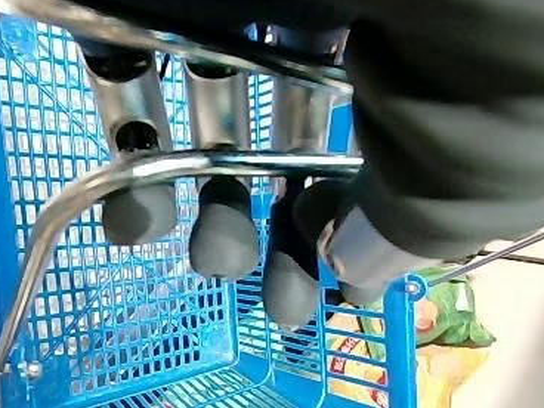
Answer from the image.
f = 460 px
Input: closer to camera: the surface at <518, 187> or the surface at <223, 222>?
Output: The surface at <518, 187>
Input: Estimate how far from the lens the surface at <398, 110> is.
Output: Around 6.6 cm
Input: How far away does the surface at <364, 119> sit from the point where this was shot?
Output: Around 7.5 cm
